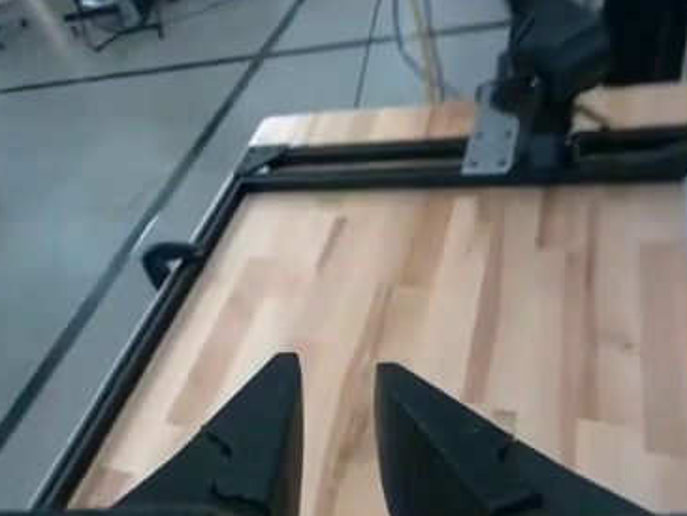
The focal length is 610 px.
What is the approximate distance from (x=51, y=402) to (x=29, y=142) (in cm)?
189.3

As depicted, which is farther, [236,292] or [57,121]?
[57,121]

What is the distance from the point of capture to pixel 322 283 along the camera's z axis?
64.2 cm

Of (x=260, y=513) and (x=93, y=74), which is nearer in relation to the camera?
(x=260, y=513)

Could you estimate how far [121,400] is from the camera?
57.9cm

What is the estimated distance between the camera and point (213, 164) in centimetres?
251.2

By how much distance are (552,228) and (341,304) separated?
0.220 m

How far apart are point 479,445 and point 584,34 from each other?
0.573 metres

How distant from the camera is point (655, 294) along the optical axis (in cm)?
54.0

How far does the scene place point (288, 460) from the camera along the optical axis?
0.081m

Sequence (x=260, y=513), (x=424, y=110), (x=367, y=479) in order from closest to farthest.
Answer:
(x=260, y=513), (x=367, y=479), (x=424, y=110)

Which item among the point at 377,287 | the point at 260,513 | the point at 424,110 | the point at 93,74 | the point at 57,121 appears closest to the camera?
the point at 260,513

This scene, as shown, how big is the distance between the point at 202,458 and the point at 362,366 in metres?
0.492

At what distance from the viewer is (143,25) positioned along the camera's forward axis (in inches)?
153.05

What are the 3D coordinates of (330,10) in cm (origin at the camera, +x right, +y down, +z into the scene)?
(-8.0, -133.1, 333.4)

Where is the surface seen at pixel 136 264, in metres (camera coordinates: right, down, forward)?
(-0.755, 0.024, 2.156)

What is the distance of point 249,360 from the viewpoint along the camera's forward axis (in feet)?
1.925

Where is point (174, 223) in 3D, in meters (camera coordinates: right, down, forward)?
(-0.650, -0.132, 2.287)

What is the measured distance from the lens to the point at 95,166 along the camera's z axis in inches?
108.94

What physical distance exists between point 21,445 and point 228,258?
1.376 meters

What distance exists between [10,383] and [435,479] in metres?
2.135

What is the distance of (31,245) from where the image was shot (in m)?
2.412

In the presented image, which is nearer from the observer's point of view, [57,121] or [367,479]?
[367,479]
